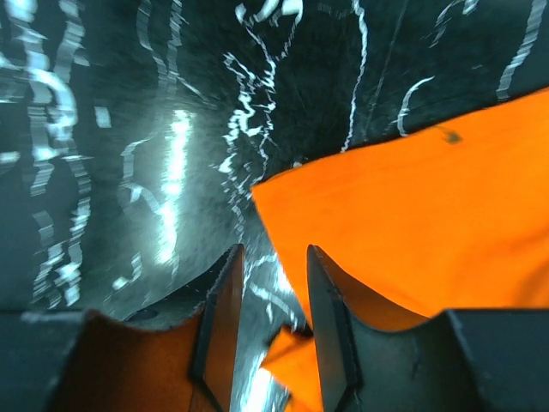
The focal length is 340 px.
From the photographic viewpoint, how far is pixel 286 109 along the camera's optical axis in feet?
0.539

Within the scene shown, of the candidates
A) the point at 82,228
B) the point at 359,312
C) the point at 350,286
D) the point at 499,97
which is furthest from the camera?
the point at 82,228

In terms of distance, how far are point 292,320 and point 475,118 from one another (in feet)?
0.478

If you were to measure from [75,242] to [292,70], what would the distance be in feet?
0.502

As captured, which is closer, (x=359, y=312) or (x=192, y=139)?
(x=359, y=312)

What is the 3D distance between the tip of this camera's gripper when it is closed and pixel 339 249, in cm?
5.0

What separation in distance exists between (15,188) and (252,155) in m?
0.134

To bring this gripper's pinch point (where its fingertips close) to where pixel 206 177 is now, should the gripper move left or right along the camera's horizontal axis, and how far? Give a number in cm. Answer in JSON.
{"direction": "left", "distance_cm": 3.6}

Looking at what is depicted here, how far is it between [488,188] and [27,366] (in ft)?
0.632

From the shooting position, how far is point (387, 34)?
15.3cm

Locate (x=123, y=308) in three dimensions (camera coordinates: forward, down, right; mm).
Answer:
(203, 60, -94)

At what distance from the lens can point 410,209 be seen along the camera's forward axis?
176mm

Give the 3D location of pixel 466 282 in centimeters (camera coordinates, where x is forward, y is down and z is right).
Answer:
(18.6, 4.1, 10.5)

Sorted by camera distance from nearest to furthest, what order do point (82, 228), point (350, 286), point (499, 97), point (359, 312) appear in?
point (359, 312), point (350, 286), point (499, 97), point (82, 228)

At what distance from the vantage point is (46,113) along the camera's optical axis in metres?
0.170

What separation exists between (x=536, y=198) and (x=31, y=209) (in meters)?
0.271

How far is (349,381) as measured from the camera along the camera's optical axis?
0.207ft

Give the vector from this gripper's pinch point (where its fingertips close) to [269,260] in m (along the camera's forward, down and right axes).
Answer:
(0.040, 0.009, -0.003)

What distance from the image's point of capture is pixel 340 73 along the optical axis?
15.8 cm

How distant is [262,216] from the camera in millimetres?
181

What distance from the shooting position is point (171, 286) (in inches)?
7.76

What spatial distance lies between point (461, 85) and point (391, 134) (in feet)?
0.126

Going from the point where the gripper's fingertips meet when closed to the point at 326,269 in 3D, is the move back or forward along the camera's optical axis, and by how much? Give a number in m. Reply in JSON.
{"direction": "back", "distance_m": 0.038}

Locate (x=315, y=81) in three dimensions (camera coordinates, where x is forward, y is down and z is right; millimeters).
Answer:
(160, -61, 18)

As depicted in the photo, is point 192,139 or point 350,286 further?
point 192,139

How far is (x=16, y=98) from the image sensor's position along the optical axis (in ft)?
0.553

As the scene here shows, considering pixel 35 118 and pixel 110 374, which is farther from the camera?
pixel 35 118
